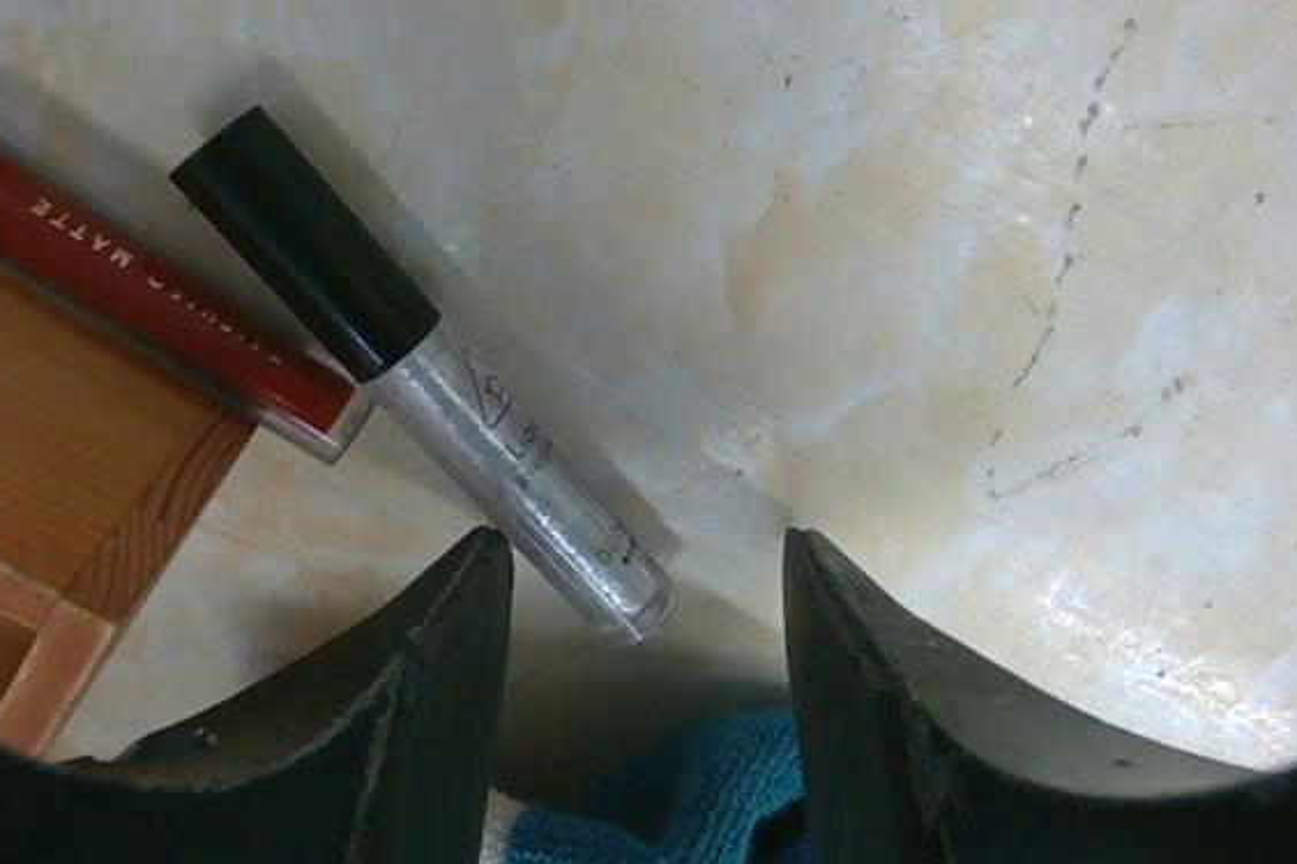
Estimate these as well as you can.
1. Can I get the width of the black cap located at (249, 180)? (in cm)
1.3 cm
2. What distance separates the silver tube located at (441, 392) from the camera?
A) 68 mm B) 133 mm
B)
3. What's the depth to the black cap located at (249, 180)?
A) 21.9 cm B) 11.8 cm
B)
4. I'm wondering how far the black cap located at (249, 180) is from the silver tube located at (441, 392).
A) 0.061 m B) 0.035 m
B)
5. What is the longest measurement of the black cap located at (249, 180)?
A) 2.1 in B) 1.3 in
B)
